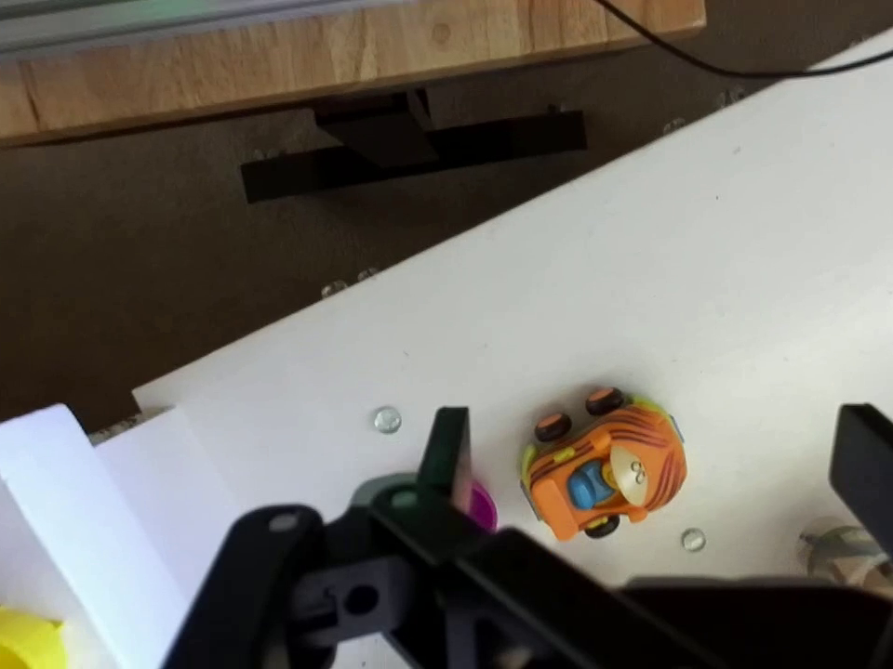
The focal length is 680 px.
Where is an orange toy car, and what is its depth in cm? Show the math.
Pixel: (602, 475)
Edge pixels: (530, 501), (676, 426)
Span in pixels = sqrt((676 - 530)^2 + (501 - 426)^2) = 164 px
True span: about 11.2 cm
Depth = focal length * true span / span in pixels = 680 * 11.2 / 164 = 46.4 cm
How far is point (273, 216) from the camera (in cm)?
128.2
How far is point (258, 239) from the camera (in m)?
1.288
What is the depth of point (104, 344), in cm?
131.3
